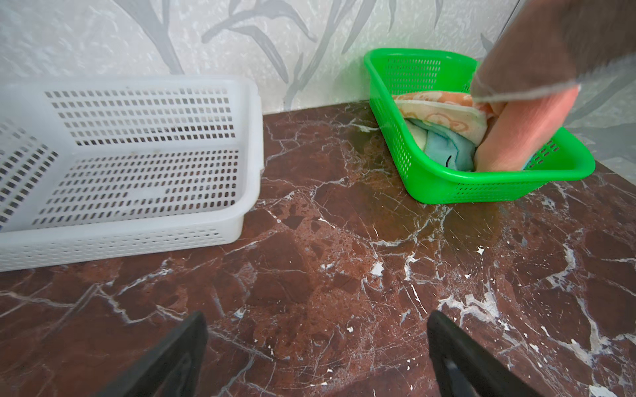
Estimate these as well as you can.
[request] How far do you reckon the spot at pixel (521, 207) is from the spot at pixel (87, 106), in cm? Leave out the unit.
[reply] 70.4
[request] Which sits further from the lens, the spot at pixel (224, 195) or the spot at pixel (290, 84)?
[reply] spot at pixel (290, 84)
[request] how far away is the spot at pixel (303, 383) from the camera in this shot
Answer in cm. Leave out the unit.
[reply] 21.7
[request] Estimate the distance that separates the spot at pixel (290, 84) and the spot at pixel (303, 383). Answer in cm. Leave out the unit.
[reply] 49.7
